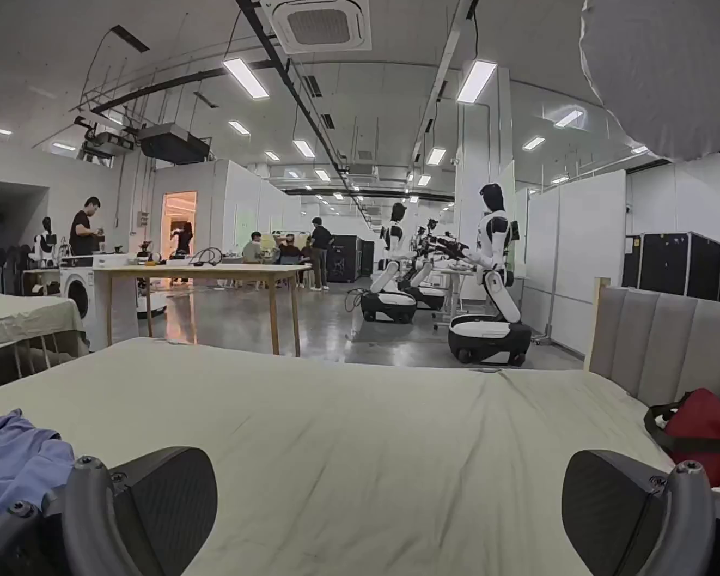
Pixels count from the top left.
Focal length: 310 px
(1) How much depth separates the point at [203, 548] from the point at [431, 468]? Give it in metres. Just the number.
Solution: 0.22
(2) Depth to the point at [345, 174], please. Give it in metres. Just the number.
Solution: 8.45
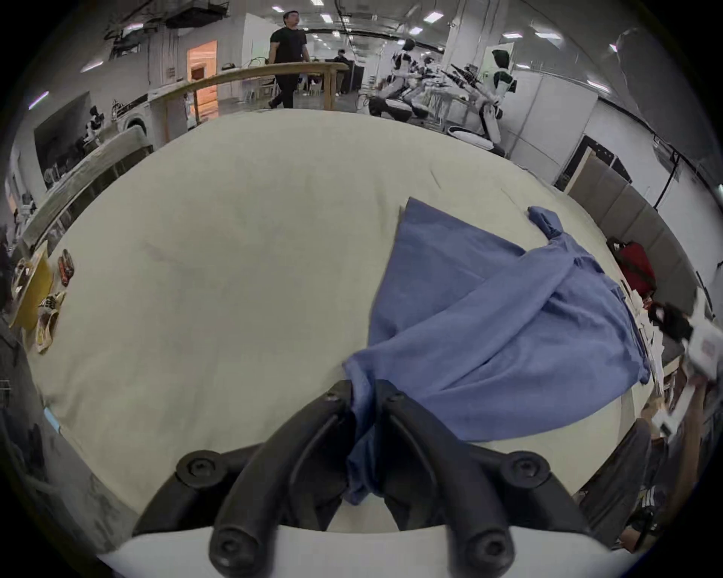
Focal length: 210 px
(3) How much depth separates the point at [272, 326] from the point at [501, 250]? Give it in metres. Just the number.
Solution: 0.10
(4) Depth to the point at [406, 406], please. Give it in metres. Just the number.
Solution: 0.08
